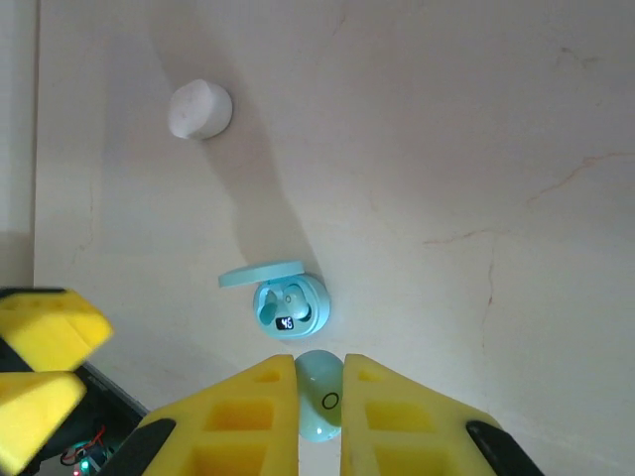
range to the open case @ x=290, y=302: 9.6 inches
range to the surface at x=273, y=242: 11.2 inches
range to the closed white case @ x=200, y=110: 11.5 inches
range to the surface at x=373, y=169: 9.1 inches
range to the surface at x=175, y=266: 14.3 inches
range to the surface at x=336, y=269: 9.8 inches
